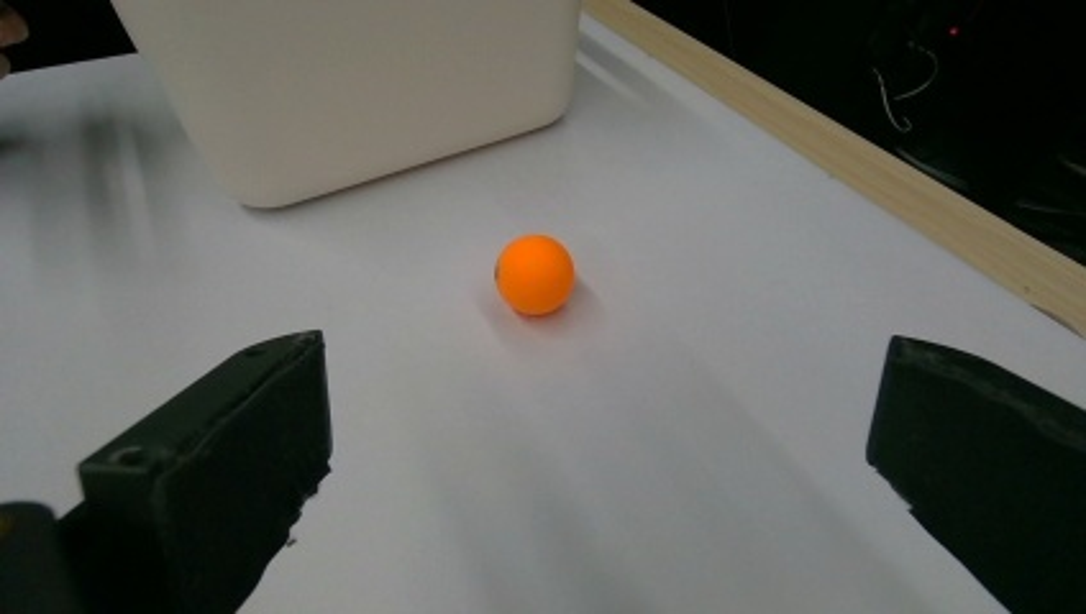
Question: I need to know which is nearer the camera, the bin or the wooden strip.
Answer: The bin.

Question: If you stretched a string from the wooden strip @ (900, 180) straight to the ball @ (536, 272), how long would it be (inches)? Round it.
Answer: 12 inches.

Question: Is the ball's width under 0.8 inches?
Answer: No.

